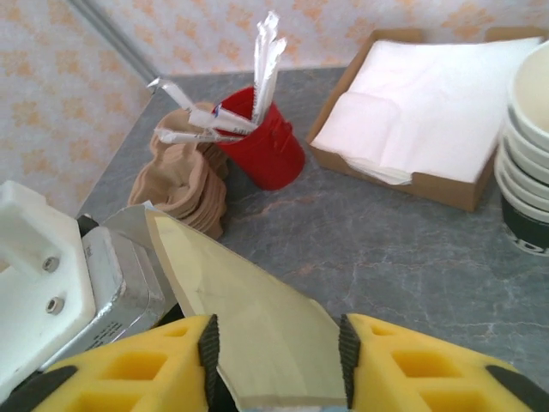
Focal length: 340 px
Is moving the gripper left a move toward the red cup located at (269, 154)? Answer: yes
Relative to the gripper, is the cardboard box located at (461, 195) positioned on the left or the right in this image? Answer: right
